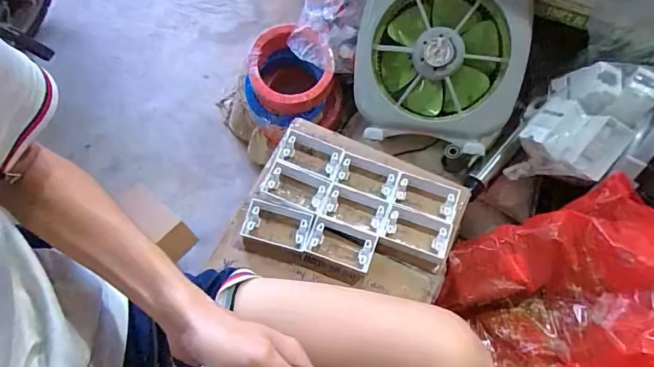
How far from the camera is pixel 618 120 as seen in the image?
810 mm

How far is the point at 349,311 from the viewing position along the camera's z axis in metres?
0.422

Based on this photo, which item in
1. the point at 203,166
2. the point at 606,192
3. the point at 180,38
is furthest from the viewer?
the point at 180,38

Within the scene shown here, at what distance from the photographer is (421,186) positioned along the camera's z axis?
83.3cm

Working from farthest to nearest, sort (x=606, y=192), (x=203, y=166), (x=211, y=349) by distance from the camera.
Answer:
(x=203, y=166) → (x=606, y=192) → (x=211, y=349)

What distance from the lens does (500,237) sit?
33.08 inches

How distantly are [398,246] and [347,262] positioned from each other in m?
0.102

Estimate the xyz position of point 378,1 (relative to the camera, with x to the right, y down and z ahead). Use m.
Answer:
(0.124, -0.435, 0.983)

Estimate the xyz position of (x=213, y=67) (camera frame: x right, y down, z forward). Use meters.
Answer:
(-0.373, -0.380, 1.350)

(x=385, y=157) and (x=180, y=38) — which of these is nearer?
(x=385, y=157)

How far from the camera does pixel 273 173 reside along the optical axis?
2.687 ft

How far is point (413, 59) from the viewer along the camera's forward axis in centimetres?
91.7

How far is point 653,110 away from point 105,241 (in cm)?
97.9

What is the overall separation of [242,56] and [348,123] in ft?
1.444

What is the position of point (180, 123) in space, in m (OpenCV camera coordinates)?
(-0.465, -0.192, 1.308)

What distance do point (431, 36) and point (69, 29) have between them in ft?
4.325

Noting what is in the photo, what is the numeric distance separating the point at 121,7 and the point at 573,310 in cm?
162.4

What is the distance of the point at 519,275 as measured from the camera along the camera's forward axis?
815 millimetres

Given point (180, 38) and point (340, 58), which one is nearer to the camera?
point (340, 58)

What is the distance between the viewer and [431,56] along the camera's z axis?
0.888 meters

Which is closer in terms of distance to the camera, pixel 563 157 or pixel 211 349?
pixel 211 349

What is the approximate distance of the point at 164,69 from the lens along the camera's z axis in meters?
1.404

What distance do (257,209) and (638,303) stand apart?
67.2cm
